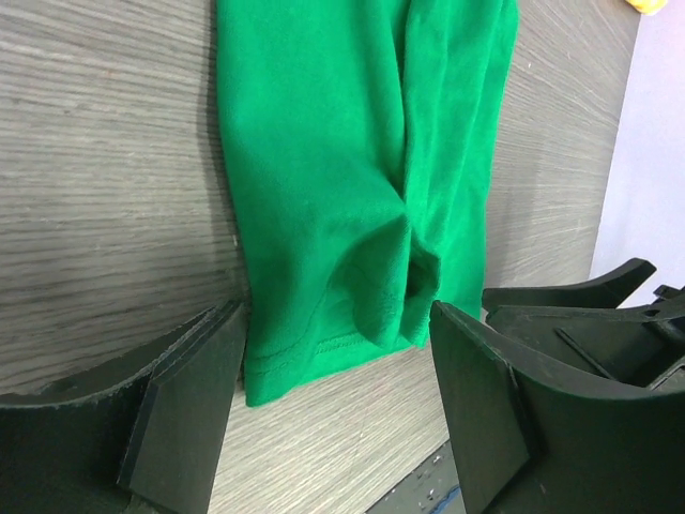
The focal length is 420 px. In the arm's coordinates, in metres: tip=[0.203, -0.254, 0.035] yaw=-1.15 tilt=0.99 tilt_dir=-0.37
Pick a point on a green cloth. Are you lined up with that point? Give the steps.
Green cloth: at (360, 106)
Going straight down, the gripper lands at: (316, 304)
Offset right in the image ≈ 0.036 m
Offset up in the image ≈ 0.073 m
Image right, in the arm's axes = (cos(yaw), sin(yaw)) = (cos(-1.15), sin(-1.15)) = (0.408, -0.913)
Image up, in the arm's axes = (-sin(yaw), cos(yaw)) = (0.913, 0.408)
Move = offset right × image right + offset up × image up = 0.036 × (0.408, -0.913) + 0.073 × (0.913, 0.408) = (0.081, -0.003) m
Goal = tip + move = (0.203, -0.254) + (0.081, -0.003) = (0.284, -0.257) m
Distance to move = √(0.081² + (-0.003)²) = 0.081 m
Lined up (within 0.02 m)? 0.081 ≥ 0.02, so no
